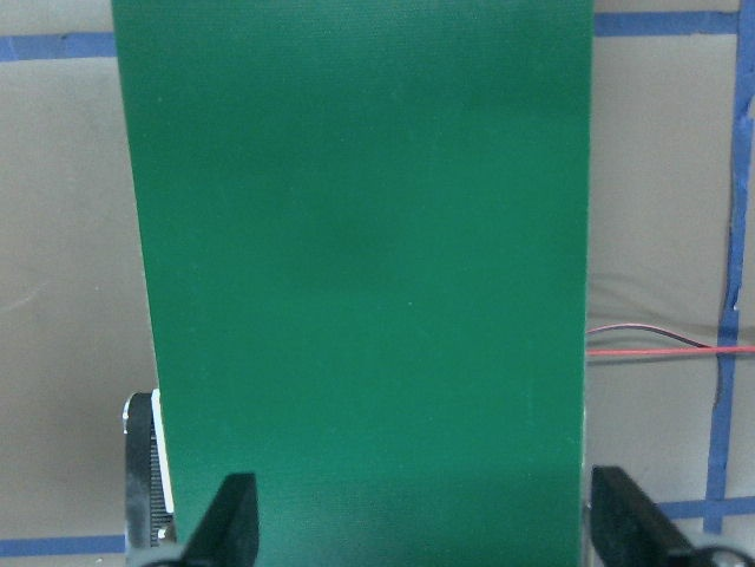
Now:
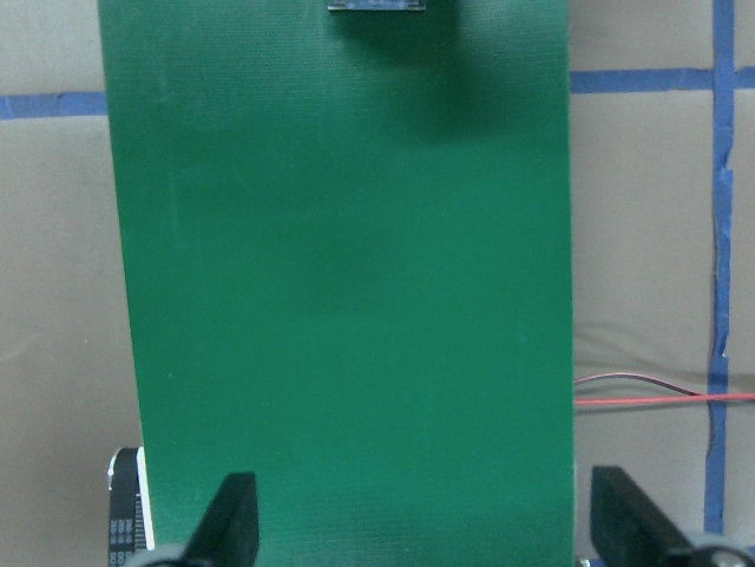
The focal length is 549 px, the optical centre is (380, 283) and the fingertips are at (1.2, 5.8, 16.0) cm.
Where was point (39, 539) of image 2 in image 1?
[55, 481]
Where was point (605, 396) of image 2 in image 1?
[614, 347]
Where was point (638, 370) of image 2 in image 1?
[648, 321]
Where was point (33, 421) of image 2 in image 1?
[46, 366]
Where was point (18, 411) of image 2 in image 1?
[30, 357]
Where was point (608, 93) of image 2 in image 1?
[628, 37]
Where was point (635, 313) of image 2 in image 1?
[646, 265]
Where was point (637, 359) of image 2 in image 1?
[647, 311]
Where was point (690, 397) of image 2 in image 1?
[699, 349]
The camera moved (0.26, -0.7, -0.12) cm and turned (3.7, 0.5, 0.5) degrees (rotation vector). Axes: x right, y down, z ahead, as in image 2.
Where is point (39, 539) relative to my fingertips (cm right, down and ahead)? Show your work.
Match in image 1: (55, 481)
Lens distortion: small
Without the rotation = (55, 481) rotated by (-3.7, -0.5, -0.5) degrees = (42, 526)
Shift in y = 526 - 539 = -13 px
Pixels from centre = 526 - 283 = 243 px
Depth = (focal length * move down - pixels from centre * move ahead) / shift = (549 * (-0.7) - 243 * (-0.12)) / (-13) = (-384.3 - (-29.16)) / (-13) = -355.14 / (-13) = 27.3 cm
Right of the camera ~ -17.1 cm
Down from the camera ~ 12.8 cm
From the fingertips = (right, down, depth) - fingertips = (-17.1, 12.8, 27.3) - (1.2, 5.8, 16.0) = (-18.3, 7.0, 11.3) cm
Is that point where the fingertips would close? no
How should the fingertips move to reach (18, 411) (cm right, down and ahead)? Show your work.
Match in image 1: (30, 357)
Lens distortion: small
Without the rotation = (30, 357) rotated by (-3.7, -0.5, -0.5) degrees = (20, 397)
Shift in y = 397 - 411 = -14 px
Pixels from centre = 397 - 283 = 114 px
Depth = (focal length * move down - pixels from centre * move ahead) / shift = (549 * (-0.7) - 114 * (-0.12)) / (-14) = (-384.3 - (-13.68)) / (-14) = -370.62 / (-14) = 26.5 cm
Right of the camera = (x - centre x) * depth / focal length = (18 - 380) * 26.5 / 549 = -17.5 cm
Down from the camera = (y - centre y) * depth / focal length = (411 - 283) * 26.5 / 549 = 6.2 cm
From the fingertips = (right, down, depth) - fingertips = (-17.5, 6.2, 26.5) - (1.2, 5.8, 16.0) = (-18.7, 0.4, 10.5) cm
Is that point where the fingertips would close? no
